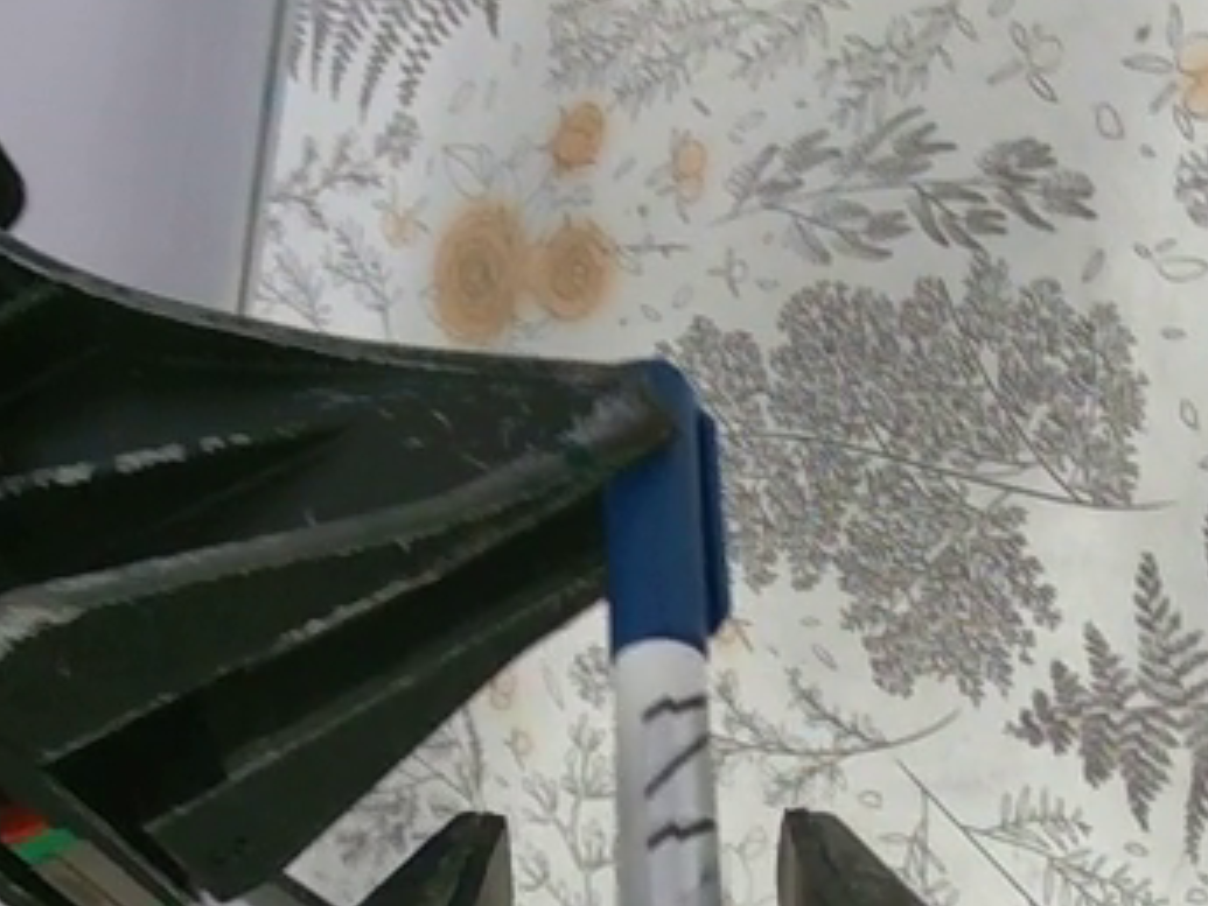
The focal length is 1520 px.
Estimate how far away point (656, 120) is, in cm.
42.5
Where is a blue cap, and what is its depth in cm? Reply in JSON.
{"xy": [663, 498], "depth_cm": 17.1}
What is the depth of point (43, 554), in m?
0.17
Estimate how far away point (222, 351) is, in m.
0.19
